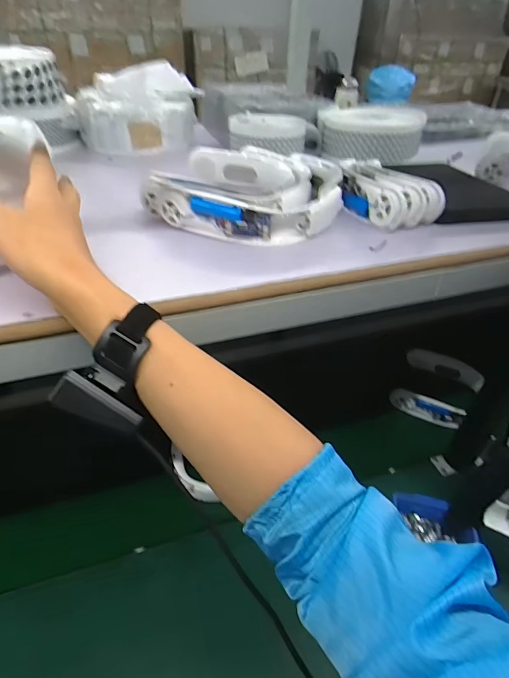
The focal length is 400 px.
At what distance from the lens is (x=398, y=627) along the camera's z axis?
21.7cm

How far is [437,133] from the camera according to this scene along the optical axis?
106.7 cm

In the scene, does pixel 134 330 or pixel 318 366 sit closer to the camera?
pixel 134 330

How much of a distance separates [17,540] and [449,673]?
865mm

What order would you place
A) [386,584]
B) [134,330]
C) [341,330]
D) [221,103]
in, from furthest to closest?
[341,330]
[221,103]
[134,330]
[386,584]

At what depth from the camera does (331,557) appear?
0.830 feet

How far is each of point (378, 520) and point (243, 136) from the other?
725 mm

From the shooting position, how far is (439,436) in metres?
0.96

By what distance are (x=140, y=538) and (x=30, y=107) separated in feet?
2.93

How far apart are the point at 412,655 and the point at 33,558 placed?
82.8 centimetres

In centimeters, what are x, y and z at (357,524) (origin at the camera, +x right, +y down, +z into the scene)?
(6.7, 12.1, 25.4)

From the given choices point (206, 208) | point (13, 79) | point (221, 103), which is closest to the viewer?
point (206, 208)

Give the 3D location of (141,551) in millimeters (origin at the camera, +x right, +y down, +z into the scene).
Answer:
(-192, 361, 650)

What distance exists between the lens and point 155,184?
20.52 inches

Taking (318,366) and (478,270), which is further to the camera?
(318,366)

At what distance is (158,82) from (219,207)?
58.3cm

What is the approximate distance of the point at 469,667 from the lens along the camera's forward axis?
0.655 feet

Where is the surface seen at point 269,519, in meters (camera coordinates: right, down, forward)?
(0.011, 0.129, 0.278)

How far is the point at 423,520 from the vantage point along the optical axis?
70.6 cm

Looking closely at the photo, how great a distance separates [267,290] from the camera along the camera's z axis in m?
0.41

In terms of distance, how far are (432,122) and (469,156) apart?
31.1 cm

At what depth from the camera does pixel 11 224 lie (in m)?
0.31
